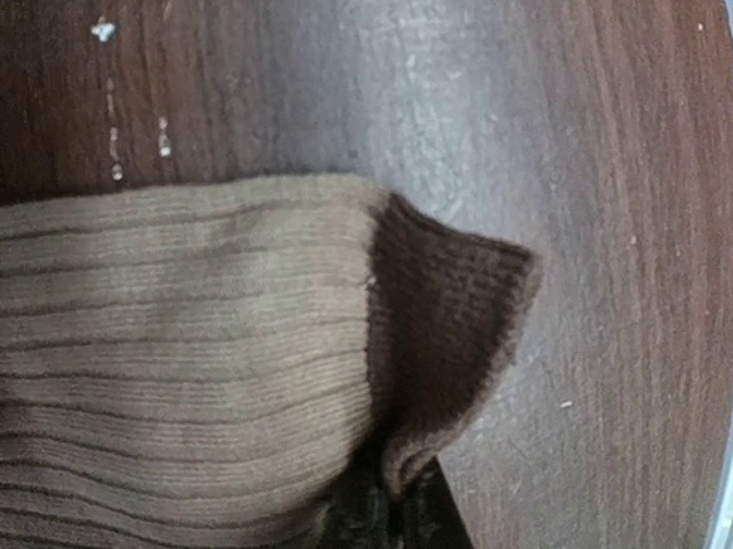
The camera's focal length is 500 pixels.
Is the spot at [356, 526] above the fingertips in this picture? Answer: No
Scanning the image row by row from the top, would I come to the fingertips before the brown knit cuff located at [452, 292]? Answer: No
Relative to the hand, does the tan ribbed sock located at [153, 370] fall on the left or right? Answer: Left
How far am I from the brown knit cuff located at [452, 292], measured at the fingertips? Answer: Approx. 4.3 cm
